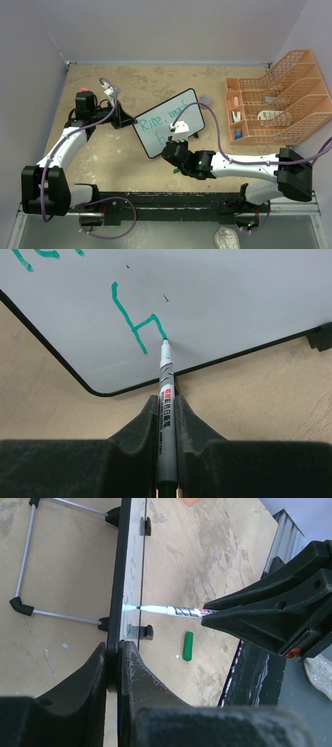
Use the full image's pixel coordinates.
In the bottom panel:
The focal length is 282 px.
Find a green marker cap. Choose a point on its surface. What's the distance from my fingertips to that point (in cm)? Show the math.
Where the fingertips would meet: pixel (118, 648), depth ~ 14.8 cm
Green marker cap: pixel (187, 646), depth ~ 40.6 cm
Forward = object depth - fingertip depth = 40.6 - 14.8 = 25.8 cm
Right of the fingertips ~ 8.5 cm
Down from the fingertips ~ 4.0 cm
Distance = sqrt(forward**2 + right**2 + down**2) = sqrt(25.8**2 + 8.5**2 + 4.0**2) = 27.5 cm
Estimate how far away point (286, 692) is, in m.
0.500
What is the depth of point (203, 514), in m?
0.546
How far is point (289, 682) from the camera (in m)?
0.514
